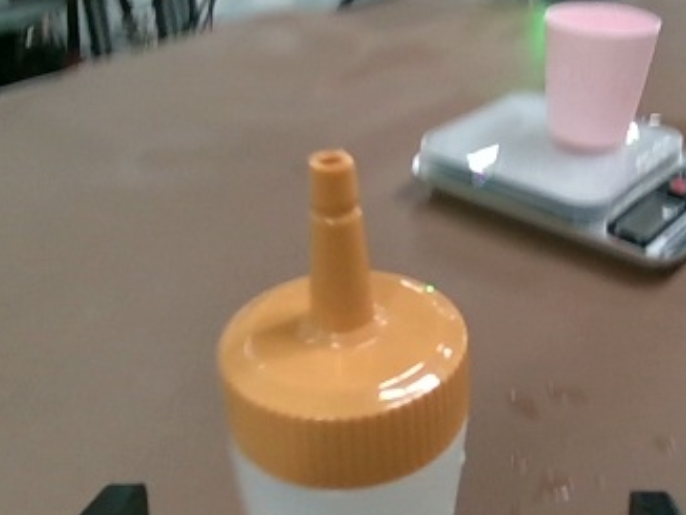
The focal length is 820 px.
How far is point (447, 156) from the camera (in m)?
0.547
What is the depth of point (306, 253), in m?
0.509
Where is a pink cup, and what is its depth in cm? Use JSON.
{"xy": [602, 74], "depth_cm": 52.0}
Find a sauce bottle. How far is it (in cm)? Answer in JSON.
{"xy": [344, 398], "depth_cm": 15.4}
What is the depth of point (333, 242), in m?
0.163
